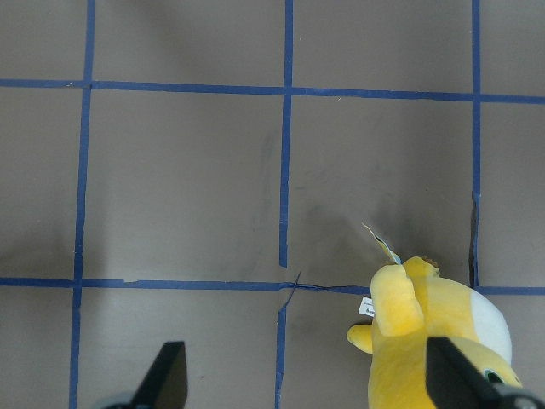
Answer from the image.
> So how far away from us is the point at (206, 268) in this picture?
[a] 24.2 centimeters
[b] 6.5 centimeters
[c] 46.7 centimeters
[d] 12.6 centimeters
[c] 46.7 centimeters
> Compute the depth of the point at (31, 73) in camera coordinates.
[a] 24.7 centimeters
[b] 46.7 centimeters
[b] 46.7 centimeters
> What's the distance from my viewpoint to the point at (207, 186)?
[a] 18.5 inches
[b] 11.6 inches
[a] 18.5 inches
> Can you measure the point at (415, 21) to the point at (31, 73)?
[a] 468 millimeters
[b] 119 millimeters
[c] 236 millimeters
[a] 468 millimeters
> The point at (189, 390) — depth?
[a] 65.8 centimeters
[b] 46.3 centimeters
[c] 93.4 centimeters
[b] 46.3 centimeters
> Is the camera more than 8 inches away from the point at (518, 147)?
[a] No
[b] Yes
[b] Yes
